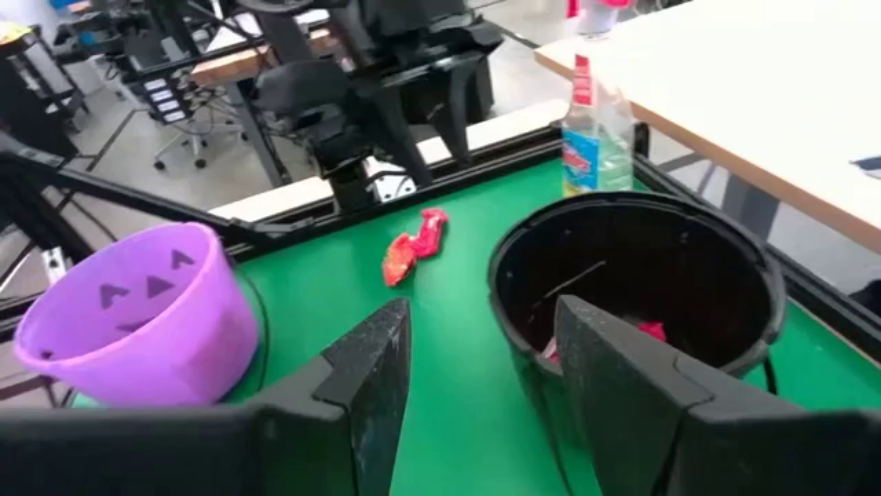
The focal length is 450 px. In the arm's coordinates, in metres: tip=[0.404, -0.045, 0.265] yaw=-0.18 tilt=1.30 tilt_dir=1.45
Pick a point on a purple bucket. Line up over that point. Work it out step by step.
Purple bucket: at (170, 335)
Spot straight below the gripper: below the image
Gap right in the image ≈ -0.268 m
Gap up in the image ≈ 0.170 m
Image right, in the arm's axes = (cos(yaw), sin(yaw)) = (cos(-0.18), sin(-0.18)) = (0.984, -0.179)
Image up, in the arm's axes = (-sin(yaw), cos(yaw)) = (0.179, 0.984)
Move = gap right × image right + gap up × image up = -0.268 × (0.984, -0.179) + 0.170 × (0.179, 0.984) = (-0.233, 0.215) m
Goal = tip + move = (0.404, -0.045) + (-0.233, 0.215) = (0.171, 0.170) m
Distance to move = √((-0.233)² + 0.215²) = 0.317 m
Lined up before the move (within 0.02 m)? 0.317 ≥ 0.02, so no
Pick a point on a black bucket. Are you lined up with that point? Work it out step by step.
Black bucket: at (635, 250)
Spot straight below the gripper: below the image
Gap right in the image ≈ 0.117 m
Gap up in the image ≈ 0.219 m
Image right, in the arm's axes = (cos(yaw), sin(yaw)) = (cos(-0.18), sin(-0.18)) = (0.984, -0.179)
Image up, in the arm's axes = (-sin(yaw), cos(yaw)) = (0.179, 0.984)
Move = gap right × image right + gap up × image up = 0.117 × (0.984, -0.179) + 0.219 × (0.179, 0.984) = (0.154, 0.195) m
Goal = tip + move = (0.404, -0.045) + (0.154, 0.195) = (0.558, 0.150) m
Distance to move = √(0.154² + 0.195²) = 0.248 m
Lined up (within 0.02 m)? 0.248 ≥ 0.02, so no
